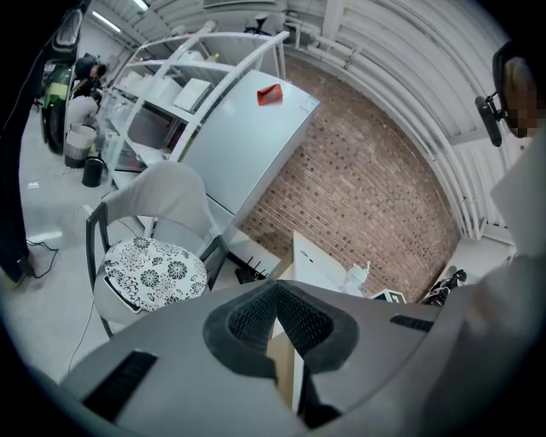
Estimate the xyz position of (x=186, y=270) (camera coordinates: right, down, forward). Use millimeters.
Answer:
(-386, 233, 475)

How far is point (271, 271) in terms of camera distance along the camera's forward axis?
1224mm

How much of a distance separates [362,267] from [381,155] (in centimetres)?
132.8

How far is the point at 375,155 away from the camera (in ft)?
3.725

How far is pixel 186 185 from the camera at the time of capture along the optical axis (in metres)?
0.539

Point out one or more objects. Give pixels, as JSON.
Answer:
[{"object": "cushioned chair", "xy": [152, 266]}]

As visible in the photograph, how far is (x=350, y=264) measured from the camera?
1.351m

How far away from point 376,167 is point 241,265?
73.99 inches

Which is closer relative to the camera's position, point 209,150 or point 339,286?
point 339,286

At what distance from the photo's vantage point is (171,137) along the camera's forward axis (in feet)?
4.131

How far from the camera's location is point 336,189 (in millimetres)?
1241

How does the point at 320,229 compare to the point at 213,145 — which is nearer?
the point at 213,145

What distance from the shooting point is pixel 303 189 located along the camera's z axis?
1.272 m

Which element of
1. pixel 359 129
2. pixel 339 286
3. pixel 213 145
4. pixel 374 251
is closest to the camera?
pixel 339 286

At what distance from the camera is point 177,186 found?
51.6cm

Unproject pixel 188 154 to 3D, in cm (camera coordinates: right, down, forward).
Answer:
(-55.4, -40.3, 69.4)

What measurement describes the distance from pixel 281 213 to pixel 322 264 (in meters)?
0.686

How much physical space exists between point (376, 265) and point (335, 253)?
0.633m
